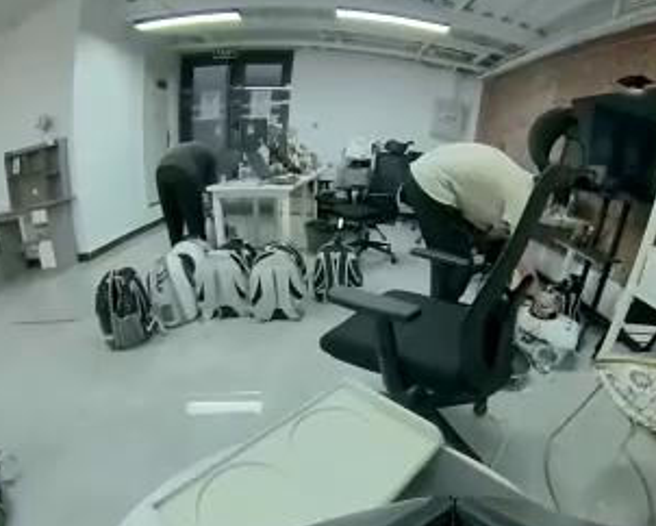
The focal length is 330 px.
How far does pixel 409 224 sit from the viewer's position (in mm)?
4767

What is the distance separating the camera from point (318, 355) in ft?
5.614

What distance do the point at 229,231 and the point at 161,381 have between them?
54.89 inches

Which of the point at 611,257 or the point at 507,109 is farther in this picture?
the point at 507,109

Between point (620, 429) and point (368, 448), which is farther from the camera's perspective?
point (620, 429)

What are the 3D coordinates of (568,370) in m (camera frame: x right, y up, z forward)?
(1.275, -0.552, 1.379)

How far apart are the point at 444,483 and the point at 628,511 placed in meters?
1.097

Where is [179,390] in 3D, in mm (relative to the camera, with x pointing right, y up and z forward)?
(-716, -549, 1489)

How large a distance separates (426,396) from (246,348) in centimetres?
107.9

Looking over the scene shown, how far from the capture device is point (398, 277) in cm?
278.4

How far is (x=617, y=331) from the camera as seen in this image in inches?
47.20

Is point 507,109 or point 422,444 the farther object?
point 507,109

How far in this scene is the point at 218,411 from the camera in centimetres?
134.9

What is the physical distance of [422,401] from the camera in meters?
1.053

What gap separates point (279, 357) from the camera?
67.40 inches

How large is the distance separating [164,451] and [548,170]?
150.9 cm

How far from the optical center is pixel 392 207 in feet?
10.528
